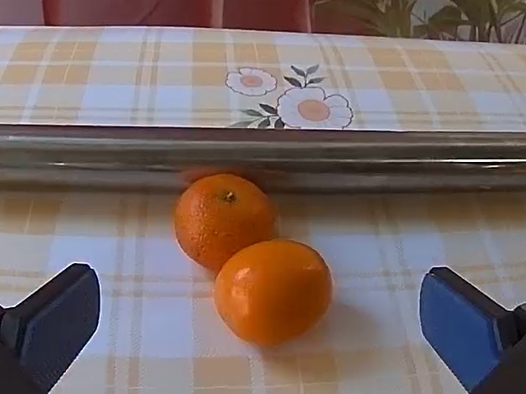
I'm about to grab the orange at column 275, row 288. How wide is it? Use cm. -> 3.9 centimeters
